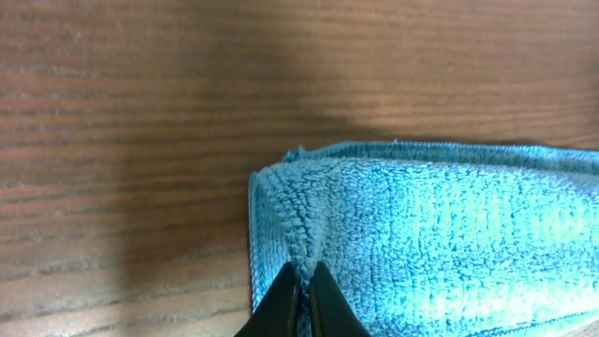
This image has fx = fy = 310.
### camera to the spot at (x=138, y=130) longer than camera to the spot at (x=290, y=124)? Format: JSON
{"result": false}

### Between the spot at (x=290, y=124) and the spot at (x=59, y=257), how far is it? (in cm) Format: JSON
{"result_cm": 9.6}

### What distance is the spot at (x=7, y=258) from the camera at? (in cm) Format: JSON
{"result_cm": 9.5}

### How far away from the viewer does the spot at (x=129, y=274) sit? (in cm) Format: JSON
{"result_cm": 10.8}

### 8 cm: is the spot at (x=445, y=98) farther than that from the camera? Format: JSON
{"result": true}

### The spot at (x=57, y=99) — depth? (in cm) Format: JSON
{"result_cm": 10.2}

